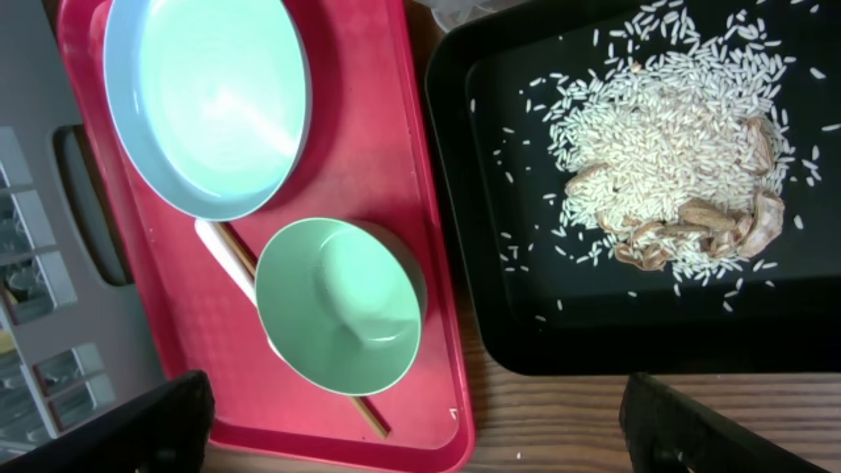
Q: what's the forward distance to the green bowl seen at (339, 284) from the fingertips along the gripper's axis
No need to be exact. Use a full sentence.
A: The forward offset of the green bowl from the gripper's fingertips along the gripper's axis is 197 mm.
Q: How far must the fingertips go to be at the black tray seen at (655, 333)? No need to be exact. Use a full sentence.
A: The gap between the jaw tips and the black tray seen at (655, 333) is about 198 mm.
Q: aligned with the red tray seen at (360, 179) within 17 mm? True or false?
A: false
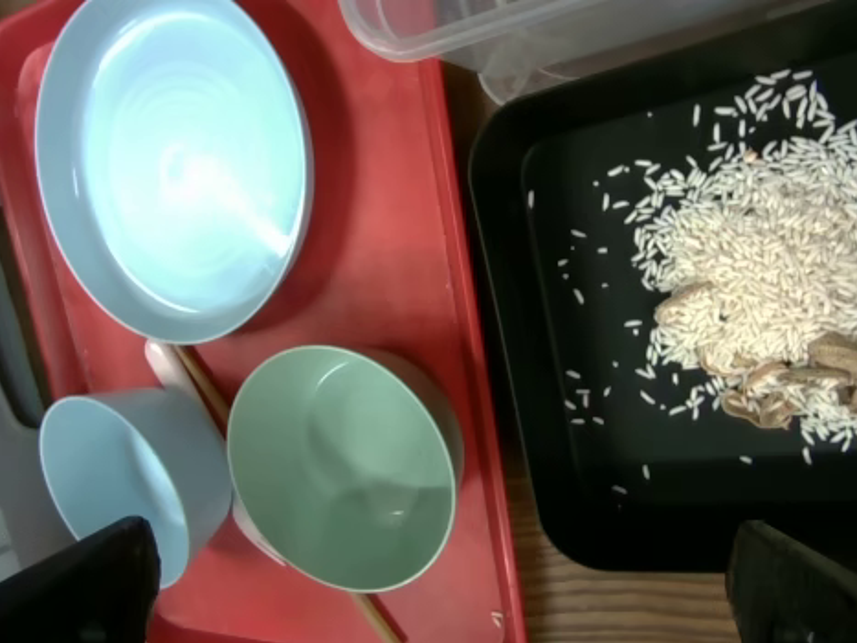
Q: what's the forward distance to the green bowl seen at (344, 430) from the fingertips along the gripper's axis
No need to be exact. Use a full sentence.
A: The forward offset of the green bowl from the gripper's fingertips along the gripper's axis is 194 mm.
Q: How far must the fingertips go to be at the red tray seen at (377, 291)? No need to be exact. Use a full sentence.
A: The gap between the jaw tips and the red tray is about 211 mm.
